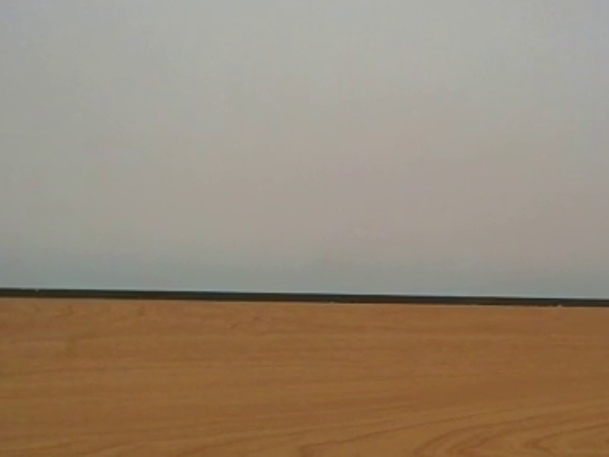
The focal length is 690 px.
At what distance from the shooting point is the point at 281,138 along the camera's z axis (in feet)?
2.07

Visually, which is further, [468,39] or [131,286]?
[131,286]

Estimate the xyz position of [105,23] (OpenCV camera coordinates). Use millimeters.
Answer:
(-153, -157, 568)

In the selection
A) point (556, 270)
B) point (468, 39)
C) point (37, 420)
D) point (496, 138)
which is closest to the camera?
point (37, 420)

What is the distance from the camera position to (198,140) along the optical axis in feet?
2.04

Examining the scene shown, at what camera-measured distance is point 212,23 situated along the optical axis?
576 mm

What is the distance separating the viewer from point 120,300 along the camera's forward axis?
644mm

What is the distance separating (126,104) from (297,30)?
0.15 metres

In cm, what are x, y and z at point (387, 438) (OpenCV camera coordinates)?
(6.4, 16.3, 52.1)

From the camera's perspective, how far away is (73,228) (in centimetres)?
65.2

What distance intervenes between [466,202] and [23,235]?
0.42 m

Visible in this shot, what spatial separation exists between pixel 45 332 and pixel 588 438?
464 millimetres

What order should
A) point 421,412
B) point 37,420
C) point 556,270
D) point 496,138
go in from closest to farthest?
point 37,420
point 421,412
point 496,138
point 556,270

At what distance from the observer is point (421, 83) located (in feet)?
2.04

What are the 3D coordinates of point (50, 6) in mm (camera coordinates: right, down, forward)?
(-191, -167, 558)

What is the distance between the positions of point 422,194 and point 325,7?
0.656ft

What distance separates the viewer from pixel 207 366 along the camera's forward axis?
0.58 meters

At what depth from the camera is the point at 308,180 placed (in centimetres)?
65.5

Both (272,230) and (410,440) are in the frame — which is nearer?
(410,440)

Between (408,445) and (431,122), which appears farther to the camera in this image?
(431,122)

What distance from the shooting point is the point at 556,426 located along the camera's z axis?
55.1 centimetres

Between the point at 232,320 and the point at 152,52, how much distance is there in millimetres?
237

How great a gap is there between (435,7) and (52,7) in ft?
0.99
